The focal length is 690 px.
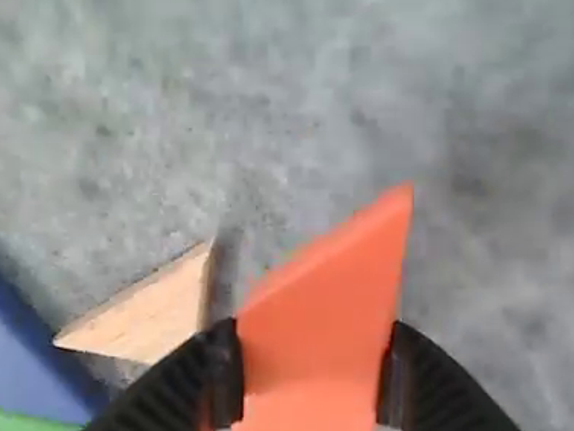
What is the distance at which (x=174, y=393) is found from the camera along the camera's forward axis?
4.17 inches

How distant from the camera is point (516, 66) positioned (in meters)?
0.127

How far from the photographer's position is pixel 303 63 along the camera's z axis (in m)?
0.131

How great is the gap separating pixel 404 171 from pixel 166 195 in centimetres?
5.0

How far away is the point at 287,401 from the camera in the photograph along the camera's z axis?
13.0 centimetres

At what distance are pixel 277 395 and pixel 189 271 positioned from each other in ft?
0.124

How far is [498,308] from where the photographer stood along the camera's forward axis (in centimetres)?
15.3

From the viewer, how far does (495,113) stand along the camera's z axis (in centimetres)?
13.1

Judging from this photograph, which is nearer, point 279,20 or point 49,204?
point 279,20

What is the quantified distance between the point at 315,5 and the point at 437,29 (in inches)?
0.89

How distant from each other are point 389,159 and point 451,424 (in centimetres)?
5.7

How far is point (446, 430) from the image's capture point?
98mm

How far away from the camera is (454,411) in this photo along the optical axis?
10.1 centimetres

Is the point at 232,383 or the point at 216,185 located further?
the point at 216,185

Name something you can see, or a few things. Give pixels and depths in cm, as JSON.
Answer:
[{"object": "orange parallelogram", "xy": [315, 326], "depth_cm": 12.0}]

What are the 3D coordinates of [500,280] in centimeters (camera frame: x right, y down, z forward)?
(4.7, 1.4, 14.9)

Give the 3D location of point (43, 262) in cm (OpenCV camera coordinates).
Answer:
(-5.5, 1.1, 16.0)
